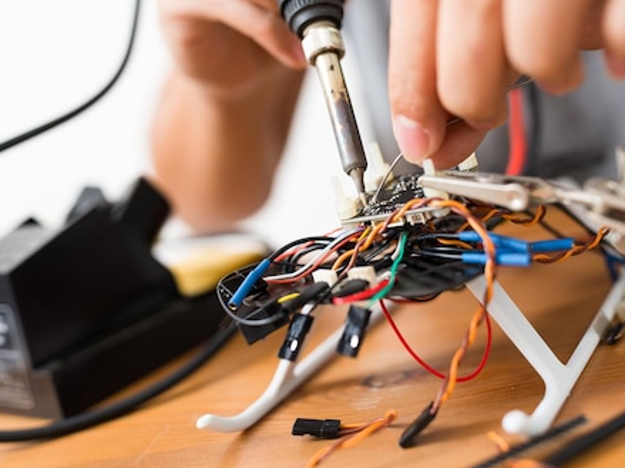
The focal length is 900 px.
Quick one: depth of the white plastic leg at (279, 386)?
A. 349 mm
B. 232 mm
A.
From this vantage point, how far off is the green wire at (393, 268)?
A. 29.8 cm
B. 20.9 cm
A.
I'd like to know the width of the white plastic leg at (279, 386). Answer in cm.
0.9 cm
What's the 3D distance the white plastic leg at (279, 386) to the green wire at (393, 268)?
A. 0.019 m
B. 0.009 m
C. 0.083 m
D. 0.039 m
C.
